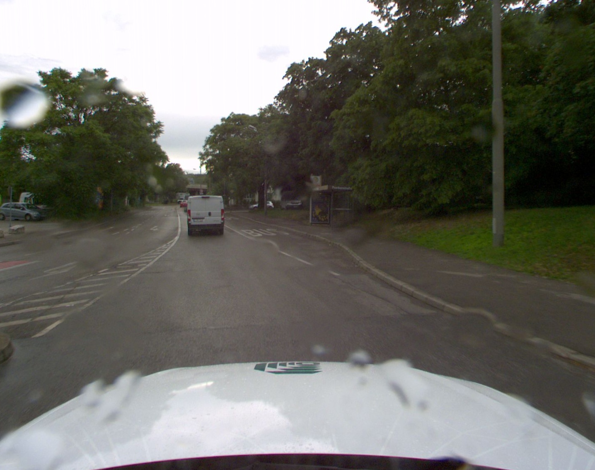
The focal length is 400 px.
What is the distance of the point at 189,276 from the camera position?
9573 millimetres

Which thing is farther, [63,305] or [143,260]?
[143,260]

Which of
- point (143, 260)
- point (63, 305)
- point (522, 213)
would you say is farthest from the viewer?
point (522, 213)

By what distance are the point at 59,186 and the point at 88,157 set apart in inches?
137

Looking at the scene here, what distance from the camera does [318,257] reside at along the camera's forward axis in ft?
42.2

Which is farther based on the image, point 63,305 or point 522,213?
point 522,213

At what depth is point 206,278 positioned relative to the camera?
919cm

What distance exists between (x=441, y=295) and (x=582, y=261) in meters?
4.07

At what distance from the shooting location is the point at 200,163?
54938mm

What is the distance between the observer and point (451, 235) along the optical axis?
15021 millimetres

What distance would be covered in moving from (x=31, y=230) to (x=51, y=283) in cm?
1955

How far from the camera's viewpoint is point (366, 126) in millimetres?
25007

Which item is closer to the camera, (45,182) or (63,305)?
(63,305)

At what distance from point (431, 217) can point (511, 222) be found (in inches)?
222

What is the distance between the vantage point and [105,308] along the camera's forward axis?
657cm

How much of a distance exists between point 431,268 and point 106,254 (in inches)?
443

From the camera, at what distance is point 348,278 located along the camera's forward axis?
29.4ft

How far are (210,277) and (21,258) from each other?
8433mm

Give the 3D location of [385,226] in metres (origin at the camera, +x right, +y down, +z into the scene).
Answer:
(4.53, -0.46, 21.11)

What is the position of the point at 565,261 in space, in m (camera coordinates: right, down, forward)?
(5.70, 0.53, 8.87)

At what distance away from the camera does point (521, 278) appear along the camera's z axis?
8000mm

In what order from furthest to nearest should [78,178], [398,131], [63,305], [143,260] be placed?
[78,178] > [398,131] > [143,260] > [63,305]

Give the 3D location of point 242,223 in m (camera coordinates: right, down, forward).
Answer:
(-4.44, -0.90, 31.71)
